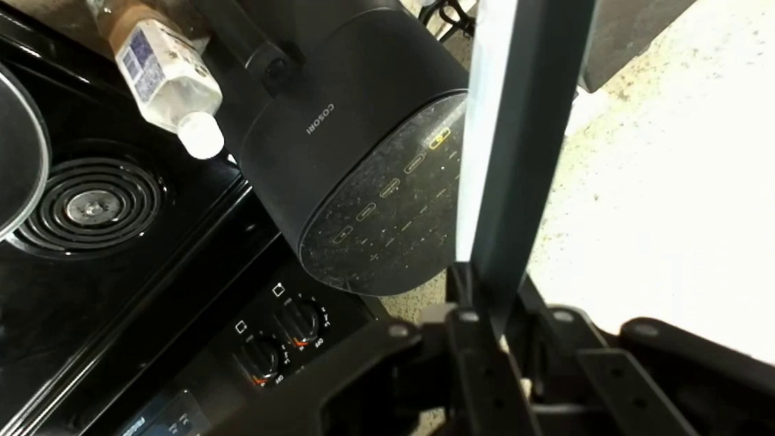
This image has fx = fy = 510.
Does the lid at (200, 136) measure less than 1 cm from side to side? (yes/no)

No.

distance camera the lid at (200, 136)
Reply in plain English.

The camera sees the lid at (200, 136) at a depth of 41.4 cm.

